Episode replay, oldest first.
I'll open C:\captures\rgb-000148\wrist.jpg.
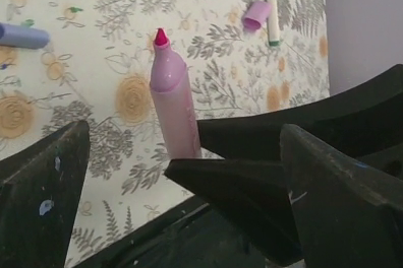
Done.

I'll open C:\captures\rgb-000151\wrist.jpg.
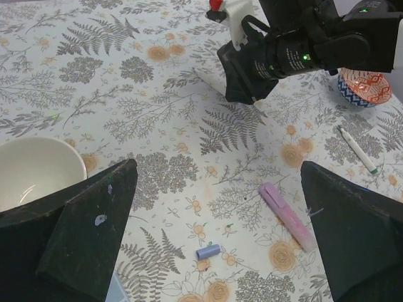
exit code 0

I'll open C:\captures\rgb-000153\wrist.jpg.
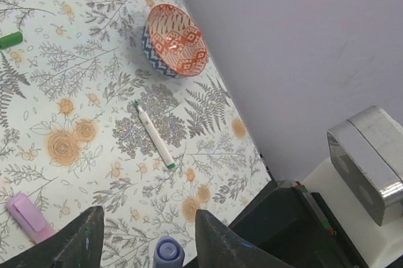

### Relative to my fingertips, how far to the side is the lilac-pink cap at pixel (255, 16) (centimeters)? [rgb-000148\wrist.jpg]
8.0 cm to the right or so.

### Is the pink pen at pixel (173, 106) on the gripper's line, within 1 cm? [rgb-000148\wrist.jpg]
No

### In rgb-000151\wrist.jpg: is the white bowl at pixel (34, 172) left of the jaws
Yes

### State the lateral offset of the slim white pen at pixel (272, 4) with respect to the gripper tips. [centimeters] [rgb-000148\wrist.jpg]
About 10.8 cm to the right, I think.

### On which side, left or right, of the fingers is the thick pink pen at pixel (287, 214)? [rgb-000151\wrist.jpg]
From what I can see, right.

